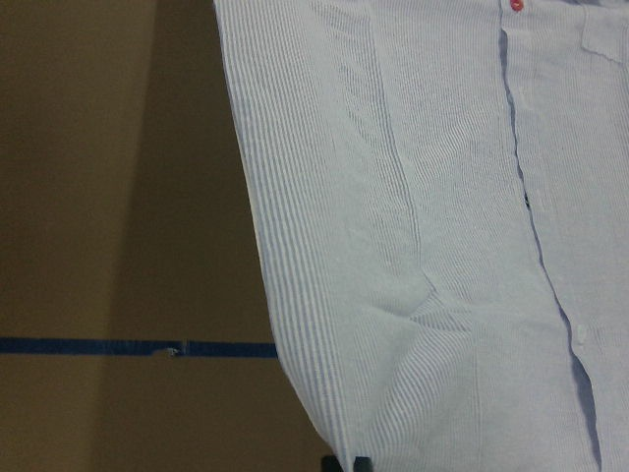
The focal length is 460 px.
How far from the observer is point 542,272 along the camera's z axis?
1.101ft

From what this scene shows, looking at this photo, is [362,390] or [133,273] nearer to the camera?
[362,390]

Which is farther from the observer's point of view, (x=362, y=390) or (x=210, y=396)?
(x=210, y=396)

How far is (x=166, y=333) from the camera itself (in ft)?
1.065

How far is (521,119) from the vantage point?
367 millimetres

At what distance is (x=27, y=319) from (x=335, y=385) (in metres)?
0.243

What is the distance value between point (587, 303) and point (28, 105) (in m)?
0.428

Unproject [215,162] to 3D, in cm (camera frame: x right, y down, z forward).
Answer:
(-7.5, -5.7, 34.4)

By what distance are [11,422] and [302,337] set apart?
0.799 feet

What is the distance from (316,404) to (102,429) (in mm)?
217

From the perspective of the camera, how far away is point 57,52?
32.2cm

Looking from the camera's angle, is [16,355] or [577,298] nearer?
[16,355]

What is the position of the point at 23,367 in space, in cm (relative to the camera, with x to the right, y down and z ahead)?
(-19.1, 8.4, 29.9)

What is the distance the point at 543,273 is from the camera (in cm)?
33.6

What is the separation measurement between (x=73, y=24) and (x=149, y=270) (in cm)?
18.6

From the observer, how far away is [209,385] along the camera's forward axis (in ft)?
1.076

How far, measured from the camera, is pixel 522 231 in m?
0.337

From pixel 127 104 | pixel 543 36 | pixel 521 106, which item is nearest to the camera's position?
pixel 127 104

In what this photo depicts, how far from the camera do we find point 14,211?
30.7 cm

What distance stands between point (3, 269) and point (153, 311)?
0.100 m

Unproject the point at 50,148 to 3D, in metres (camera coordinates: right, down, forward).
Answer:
(-0.183, -0.062, 0.316)

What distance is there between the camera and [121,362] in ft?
1.033

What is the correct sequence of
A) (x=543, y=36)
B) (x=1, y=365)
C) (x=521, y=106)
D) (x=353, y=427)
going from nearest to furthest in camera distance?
(x=353, y=427) → (x=1, y=365) → (x=521, y=106) → (x=543, y=36)
